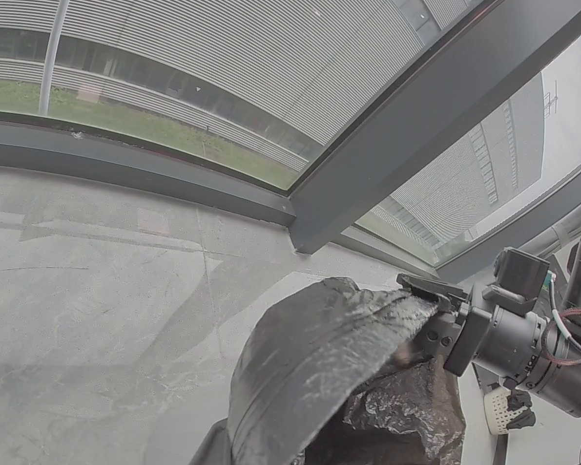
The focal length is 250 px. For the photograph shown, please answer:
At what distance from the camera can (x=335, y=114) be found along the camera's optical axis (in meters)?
0.568

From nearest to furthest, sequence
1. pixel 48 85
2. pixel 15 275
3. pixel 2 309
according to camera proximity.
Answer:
pixel 2 309 → pixel 15 275 → pixel 48 85

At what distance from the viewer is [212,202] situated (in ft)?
1.725

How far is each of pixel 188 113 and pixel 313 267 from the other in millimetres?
461

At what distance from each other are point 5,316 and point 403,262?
1.343 metres

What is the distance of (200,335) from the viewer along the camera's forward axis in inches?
13.21

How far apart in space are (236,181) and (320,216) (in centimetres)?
21.1

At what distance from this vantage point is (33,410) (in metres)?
0.130

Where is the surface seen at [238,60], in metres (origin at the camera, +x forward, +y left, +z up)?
(0.410, 0.076, 0.306)

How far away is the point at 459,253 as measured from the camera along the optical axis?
159.8cm

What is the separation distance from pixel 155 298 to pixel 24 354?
0.193 meters

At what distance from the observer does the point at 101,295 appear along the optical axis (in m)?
0.268

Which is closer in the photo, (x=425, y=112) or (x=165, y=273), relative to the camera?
(x=165, y=273)

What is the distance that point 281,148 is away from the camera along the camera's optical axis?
597mm

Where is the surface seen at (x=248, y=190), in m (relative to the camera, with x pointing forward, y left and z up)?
(0.592, 0.094, 0.099)

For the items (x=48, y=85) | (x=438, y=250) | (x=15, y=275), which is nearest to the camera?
(x=15, y=275)

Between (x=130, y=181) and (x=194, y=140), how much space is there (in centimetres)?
15.8

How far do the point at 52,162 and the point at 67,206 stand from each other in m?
0.089

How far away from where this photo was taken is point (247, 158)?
0.582 m

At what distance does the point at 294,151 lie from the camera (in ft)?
2.015

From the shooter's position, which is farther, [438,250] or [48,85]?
[438,250]

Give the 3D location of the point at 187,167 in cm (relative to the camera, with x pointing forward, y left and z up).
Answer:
(49.1, 20.3, 13.8)
